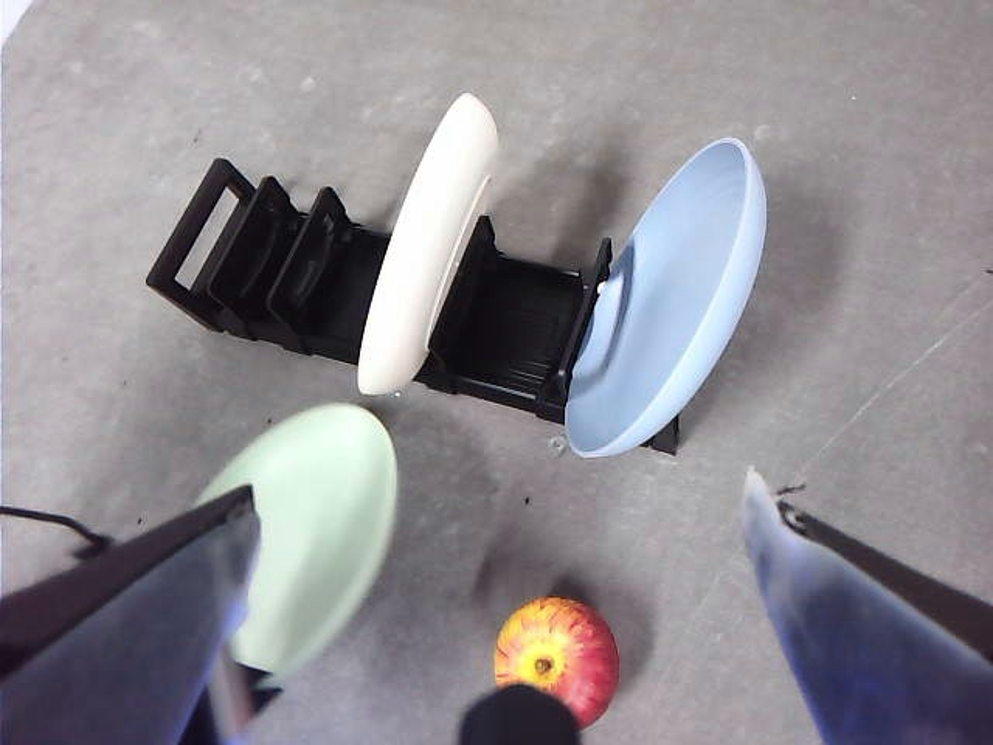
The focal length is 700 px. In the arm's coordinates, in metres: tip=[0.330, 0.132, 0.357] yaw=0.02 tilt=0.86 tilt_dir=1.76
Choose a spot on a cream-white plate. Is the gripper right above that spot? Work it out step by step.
Cream-white plate: at (427, 241)
Going straight down, the gripper lands at: (606, 659)
Gap right in the image ≈ -0.071 m
Gap up in the image ≈ 0.186 m
Image right, in the arm's axes = (cos(yaw), sin(yaw)) = (cos(0.02), sin(0.02)) = (1.000, 0.020)
Image up, in the arm's axes = (-sin(yaw), cos(yaw)) = (-0.020, 1.000)
Move = gap right × image right + gap up × image up = -0.071 × (1.000, 0.020) + 0.186 × (-0.020, 1.000) = (-0.075, 0.185) m
Goal = tip + move = (0.330, 0.132) + (-0.075, 0.185) = (0.255, 0.317) m
Length of the move = √((-0.075)² + 0.185²) = 0.200 m
Lined up (within 0.02 m)? 0.200 ≥ 0.02, so no
